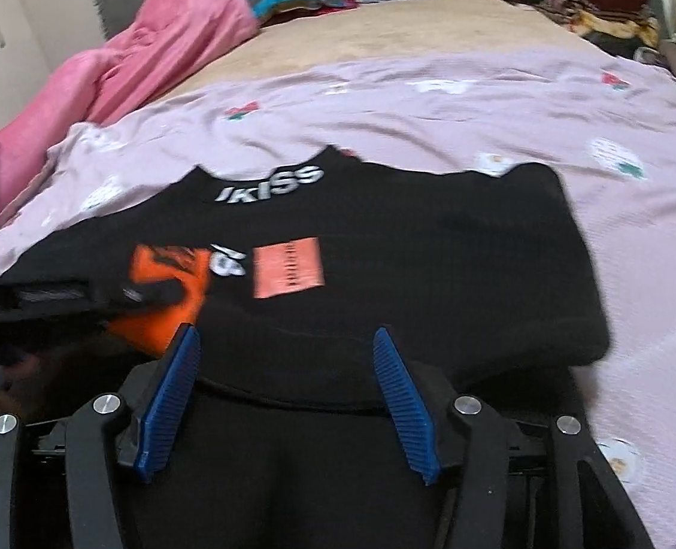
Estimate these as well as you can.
<question>What's the range from the camera to point x=233, y=451? Reply in plain English.</question>
<answer>Looking through the camera, point x=233, y=451 is about 15.6 cm away.</answer>
<question>Estimate how far from the lens the black sweater near x=410, y=278 is. Reply in plain English.</question>
<answer>The black sweater near x=410, y=278 is at a depth of 21.5 cm.</answer>
<question>Depth reading at point x=303, y=14? Reply in plain English.</question>
<answer>The camera is separated from point x=303, y=14 by 125.6 cm.</answer>
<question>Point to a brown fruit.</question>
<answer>This image doesn't seem to have a brown fruit in it.</answer>
